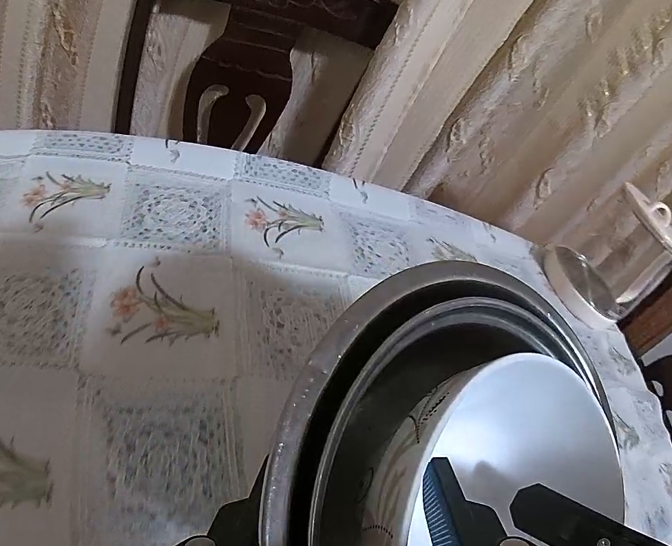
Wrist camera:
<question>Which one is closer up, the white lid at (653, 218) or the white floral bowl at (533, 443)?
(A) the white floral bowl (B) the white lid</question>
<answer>A</answer>
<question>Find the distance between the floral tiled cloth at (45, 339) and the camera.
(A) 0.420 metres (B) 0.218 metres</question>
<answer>B</answer>
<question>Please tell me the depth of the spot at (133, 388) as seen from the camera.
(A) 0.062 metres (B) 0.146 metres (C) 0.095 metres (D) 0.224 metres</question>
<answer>D</answer>
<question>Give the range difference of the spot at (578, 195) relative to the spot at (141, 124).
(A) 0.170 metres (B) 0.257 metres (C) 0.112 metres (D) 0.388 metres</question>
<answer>A</answer>
